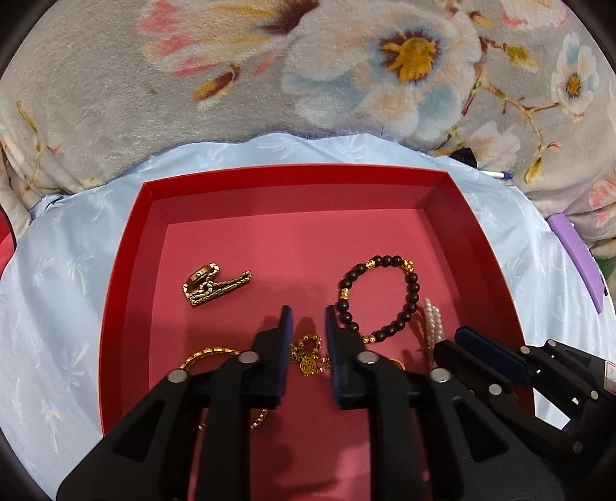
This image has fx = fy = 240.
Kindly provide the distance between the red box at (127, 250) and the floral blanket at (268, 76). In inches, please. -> Somewhere around 7.8 inches.
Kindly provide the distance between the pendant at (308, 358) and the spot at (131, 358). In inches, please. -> Somewhere around 4.3 inches.
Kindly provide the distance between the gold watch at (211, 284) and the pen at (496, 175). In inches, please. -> Somewhere around 17.4 inches.
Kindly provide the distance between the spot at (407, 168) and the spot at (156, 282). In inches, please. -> Somewhere around 8.1 inches.
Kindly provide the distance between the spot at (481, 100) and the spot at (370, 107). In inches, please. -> Somewhere around 6.2 inches.
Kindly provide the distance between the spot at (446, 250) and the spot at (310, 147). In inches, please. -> Somewhere around 6.8 inches.
